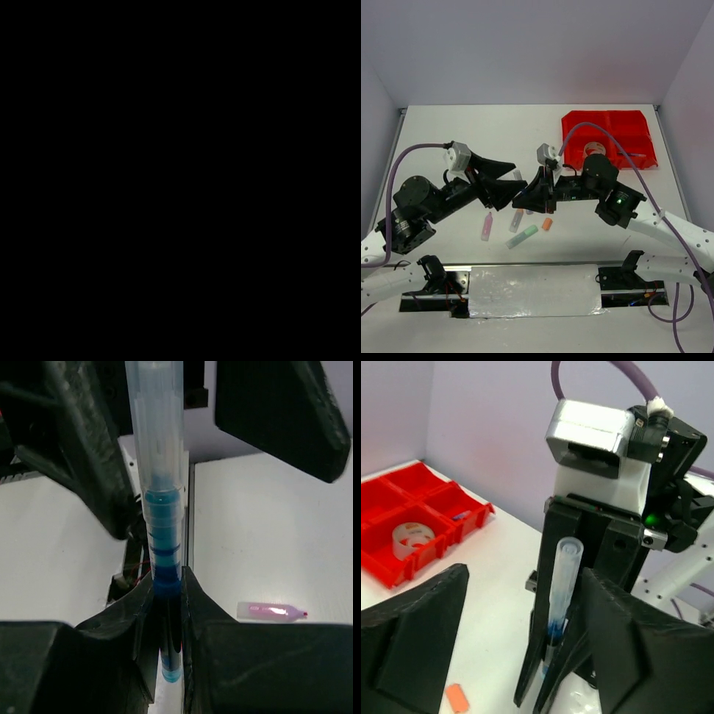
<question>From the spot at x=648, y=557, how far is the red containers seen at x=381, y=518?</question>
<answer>666 mm</answer>
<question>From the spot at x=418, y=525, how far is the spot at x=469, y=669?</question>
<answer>340 mm</answer>
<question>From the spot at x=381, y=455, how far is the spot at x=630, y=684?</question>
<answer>909 mm</answer>
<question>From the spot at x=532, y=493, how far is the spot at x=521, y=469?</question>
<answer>76 mm</answer>
